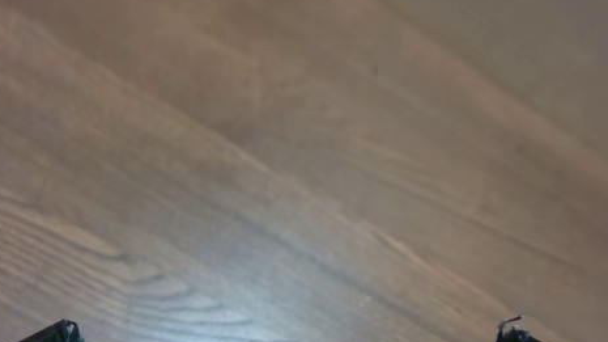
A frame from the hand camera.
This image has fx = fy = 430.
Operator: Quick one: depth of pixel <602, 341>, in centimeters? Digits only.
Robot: 56.4
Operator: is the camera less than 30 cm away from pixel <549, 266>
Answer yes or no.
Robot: no
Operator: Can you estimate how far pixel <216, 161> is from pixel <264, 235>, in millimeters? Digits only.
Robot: 95
